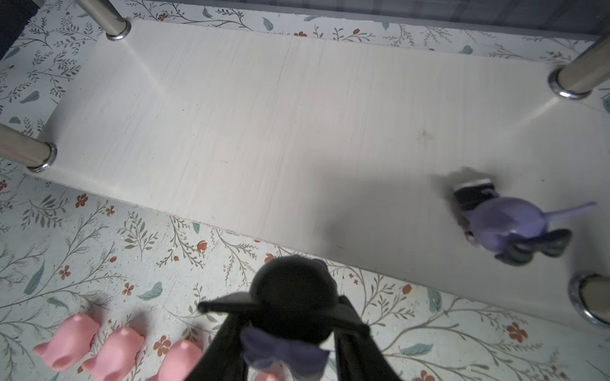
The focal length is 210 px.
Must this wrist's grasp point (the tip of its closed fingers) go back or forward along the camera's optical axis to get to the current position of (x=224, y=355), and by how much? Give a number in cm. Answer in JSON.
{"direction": "back", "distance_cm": 3.2}

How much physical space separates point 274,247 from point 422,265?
0.136m

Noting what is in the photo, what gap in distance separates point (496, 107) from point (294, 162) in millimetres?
175

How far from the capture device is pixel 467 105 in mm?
182

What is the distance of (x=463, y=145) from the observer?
0.172 metres

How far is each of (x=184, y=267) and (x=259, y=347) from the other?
197 mm

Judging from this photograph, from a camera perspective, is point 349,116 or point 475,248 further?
point 349,116

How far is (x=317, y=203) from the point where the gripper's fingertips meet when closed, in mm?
87

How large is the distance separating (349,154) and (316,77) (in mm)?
82

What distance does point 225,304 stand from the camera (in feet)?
0.226

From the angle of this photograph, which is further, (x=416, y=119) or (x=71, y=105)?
(x=71, y=105)

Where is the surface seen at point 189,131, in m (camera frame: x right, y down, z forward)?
(-0.099, -0.048, 0.203)

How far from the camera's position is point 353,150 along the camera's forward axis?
0.181 meters

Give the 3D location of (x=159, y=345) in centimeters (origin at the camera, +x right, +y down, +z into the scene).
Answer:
(-13.2, 14.8, 21.1)

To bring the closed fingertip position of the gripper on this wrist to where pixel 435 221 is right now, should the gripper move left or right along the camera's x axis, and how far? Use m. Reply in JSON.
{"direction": "right", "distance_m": 0.106}

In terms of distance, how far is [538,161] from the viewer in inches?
6.41

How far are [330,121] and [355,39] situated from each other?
18.5 cm

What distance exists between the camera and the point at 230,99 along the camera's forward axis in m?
0.209

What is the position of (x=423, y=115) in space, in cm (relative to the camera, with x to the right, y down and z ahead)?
(11.1, -5.7, 18.4)

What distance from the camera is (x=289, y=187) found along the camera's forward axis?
17.7 centimetres

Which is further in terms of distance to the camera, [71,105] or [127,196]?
[71,105]

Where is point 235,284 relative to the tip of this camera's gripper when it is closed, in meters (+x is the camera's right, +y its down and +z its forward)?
(-0.060, 0.045, 0.127)

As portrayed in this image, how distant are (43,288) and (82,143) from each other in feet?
0.549

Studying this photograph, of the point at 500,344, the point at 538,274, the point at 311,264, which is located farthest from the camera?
the point at 500,344

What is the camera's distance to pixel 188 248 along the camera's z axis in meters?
0.237

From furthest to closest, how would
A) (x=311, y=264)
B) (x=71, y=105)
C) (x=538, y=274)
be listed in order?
(x=71, y=105) → (x=538, y=274) → (x=311, y=264)

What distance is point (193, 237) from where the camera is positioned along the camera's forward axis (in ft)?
0.787
